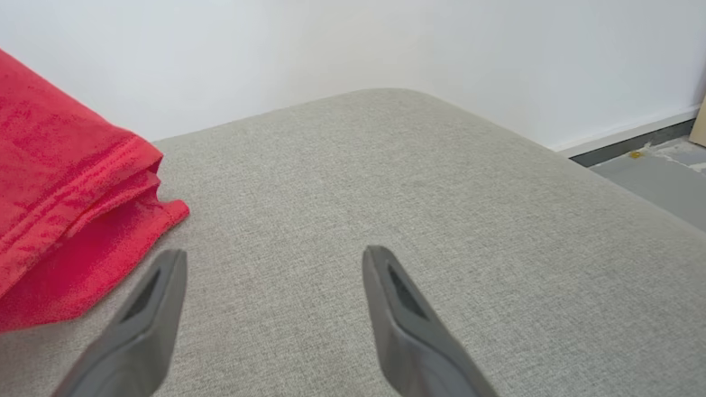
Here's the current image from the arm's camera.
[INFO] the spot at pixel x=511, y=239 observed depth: 10.4 in
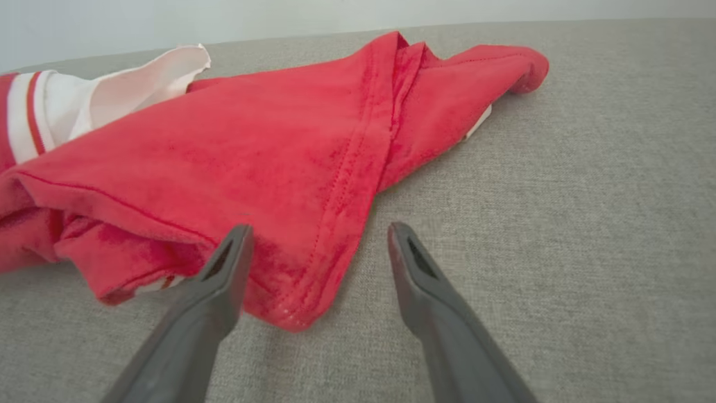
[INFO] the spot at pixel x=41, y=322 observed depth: 5.5 in
